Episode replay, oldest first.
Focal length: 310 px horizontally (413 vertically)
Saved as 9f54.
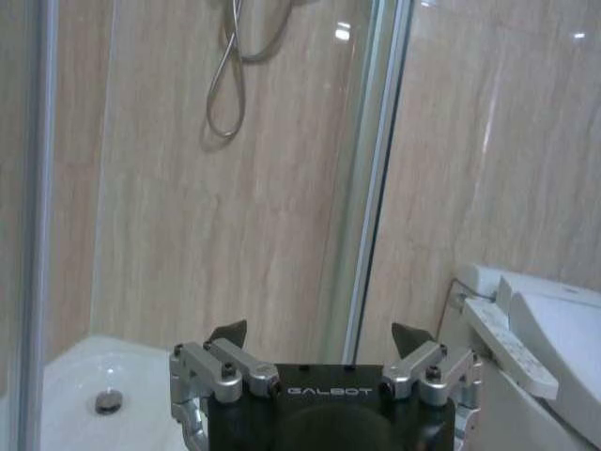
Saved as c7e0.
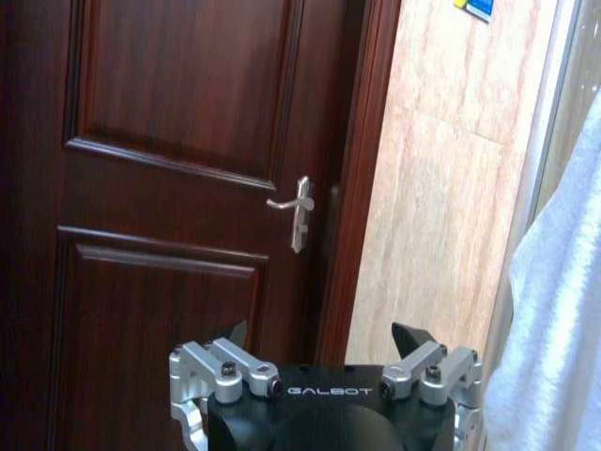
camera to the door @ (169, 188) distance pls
0.656 m.
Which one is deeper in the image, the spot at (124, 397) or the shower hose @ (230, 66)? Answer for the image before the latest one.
The shower hose @ (230, 66).
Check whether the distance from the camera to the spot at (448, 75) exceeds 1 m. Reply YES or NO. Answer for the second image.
NO.
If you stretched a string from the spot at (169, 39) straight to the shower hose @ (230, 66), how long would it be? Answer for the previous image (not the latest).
0.203 m.
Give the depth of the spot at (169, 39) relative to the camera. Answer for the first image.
0.970 m.
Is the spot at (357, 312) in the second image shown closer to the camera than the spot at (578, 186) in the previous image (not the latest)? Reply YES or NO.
YES.
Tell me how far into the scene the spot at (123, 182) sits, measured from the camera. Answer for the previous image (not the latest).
0.981 m.
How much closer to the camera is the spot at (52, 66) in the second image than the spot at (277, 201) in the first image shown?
0.446 m.
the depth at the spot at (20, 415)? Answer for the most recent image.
0.622 m.
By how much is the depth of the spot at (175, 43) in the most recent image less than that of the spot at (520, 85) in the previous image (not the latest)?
0.404 m.
